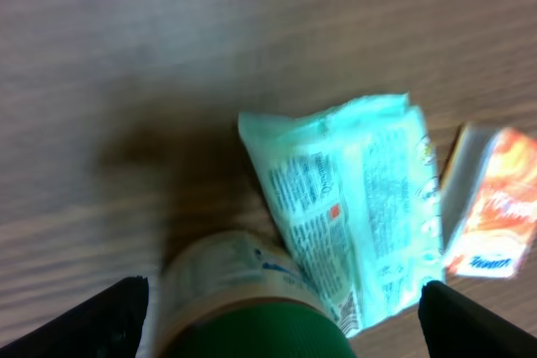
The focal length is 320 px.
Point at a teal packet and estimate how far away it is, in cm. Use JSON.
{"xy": [344, 163], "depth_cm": 12.9}
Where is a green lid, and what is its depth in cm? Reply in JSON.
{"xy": [282, 329], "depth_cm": 8.7}
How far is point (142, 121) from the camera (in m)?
0.130
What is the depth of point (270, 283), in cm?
10.6
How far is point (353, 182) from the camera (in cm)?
13.3
